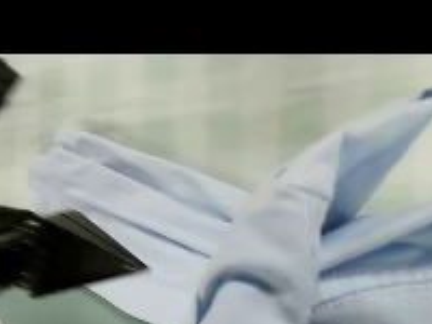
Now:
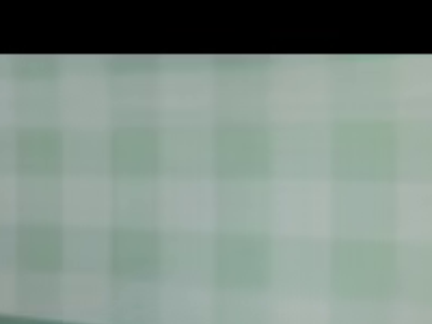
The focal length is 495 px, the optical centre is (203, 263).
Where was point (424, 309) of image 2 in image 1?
out of view
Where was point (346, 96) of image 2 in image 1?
out of view
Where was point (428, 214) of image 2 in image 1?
out of view
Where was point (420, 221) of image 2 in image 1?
out of view
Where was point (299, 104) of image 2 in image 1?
out of view
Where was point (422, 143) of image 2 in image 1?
out of view
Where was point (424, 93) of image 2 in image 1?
out of view
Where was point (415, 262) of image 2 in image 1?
out of view
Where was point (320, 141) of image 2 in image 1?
out of view
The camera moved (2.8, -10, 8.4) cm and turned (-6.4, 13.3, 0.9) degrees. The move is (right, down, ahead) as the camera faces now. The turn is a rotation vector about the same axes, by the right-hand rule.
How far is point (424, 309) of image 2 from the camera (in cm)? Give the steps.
Same point in image 1: out of view, so can't triangulate
Depth ≈ 31.3 cm
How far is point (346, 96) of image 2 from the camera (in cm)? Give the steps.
Same point in image 1: out of view, so can't triangulate
Depth ≈ 31.8 cm
